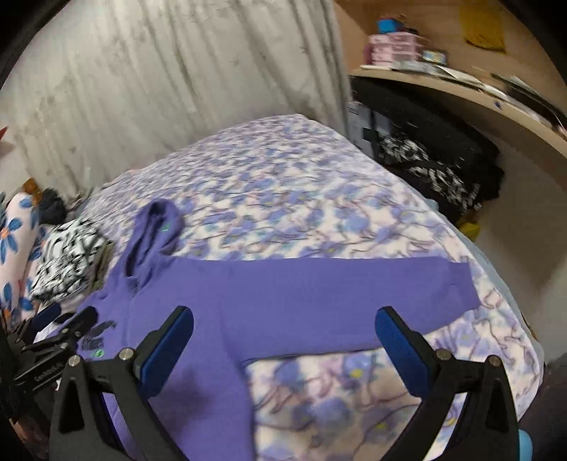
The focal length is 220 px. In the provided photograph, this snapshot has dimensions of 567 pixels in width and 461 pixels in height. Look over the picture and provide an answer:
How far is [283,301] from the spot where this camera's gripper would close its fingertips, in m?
0.201

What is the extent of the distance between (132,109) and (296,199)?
1.263 meters

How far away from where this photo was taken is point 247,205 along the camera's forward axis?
21.16 inches

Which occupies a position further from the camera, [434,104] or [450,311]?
[434,104]

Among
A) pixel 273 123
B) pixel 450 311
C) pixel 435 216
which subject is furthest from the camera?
pixel 273 123

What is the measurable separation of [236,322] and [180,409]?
0.548ft

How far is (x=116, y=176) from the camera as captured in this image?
1.148m

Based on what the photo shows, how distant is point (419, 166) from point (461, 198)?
202mm

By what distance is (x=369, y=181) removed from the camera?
48.3cm

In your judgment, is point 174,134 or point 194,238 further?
point 174,134

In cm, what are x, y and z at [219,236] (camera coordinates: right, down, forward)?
(-14.9, -1.7, 48.4)

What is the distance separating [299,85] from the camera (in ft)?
3.061

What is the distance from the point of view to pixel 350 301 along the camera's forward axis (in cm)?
30.0

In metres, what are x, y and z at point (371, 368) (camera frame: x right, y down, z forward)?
(0.110, 0.157, 0.224)

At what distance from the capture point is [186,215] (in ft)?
1.860

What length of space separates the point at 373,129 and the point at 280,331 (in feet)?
3.496

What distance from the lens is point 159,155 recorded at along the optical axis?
1.167 metres

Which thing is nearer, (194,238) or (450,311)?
(450,311)

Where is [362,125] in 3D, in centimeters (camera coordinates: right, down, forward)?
(43.4, -65.5, 101.7)

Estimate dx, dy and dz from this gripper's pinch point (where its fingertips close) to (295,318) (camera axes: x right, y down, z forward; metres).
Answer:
(0.015, 0.070, 0.167)

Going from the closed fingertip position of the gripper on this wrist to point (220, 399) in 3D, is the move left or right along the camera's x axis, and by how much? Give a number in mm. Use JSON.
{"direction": "left", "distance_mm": 86}

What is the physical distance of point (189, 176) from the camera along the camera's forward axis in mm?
734

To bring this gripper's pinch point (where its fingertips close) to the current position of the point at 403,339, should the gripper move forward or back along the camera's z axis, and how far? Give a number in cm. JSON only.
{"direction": "back", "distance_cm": 5.2}

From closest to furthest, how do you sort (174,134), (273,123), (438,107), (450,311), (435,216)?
(450,311)
(435,216)
(438,107)
(273,123)
(174,134)

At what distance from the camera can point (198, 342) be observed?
293 mm

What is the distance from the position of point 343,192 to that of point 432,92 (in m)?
0.633

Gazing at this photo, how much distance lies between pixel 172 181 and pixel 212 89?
2.245ft
